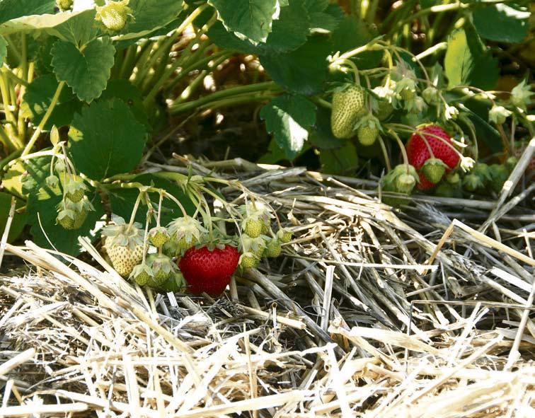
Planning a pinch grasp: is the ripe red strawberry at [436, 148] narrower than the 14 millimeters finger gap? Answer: No
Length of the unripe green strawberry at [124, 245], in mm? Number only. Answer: 32
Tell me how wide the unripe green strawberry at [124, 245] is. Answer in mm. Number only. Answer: 20
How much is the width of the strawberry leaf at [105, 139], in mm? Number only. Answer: 47
